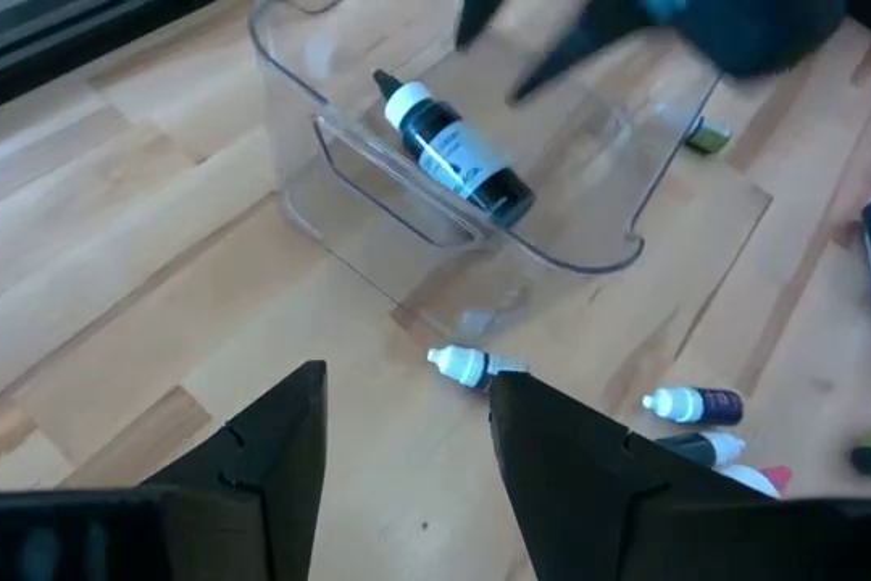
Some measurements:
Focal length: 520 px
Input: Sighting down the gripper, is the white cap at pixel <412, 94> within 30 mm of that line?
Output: No.
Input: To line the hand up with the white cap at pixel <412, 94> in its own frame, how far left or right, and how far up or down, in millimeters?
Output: Right: 14 mm, up: 62 mm.
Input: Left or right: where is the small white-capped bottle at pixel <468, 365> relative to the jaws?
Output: Right.
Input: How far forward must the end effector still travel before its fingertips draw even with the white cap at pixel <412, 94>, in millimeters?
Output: 221 mm.
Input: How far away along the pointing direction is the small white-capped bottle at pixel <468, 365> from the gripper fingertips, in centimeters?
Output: 12.6 cm.
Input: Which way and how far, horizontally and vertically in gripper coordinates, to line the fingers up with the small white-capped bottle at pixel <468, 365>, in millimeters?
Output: Right: 38 mm, down: 61 mm.
